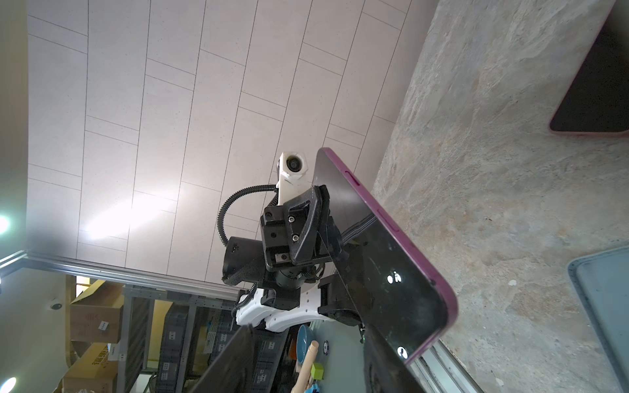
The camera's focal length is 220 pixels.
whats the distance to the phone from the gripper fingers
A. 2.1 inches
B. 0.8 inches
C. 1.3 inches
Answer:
A.
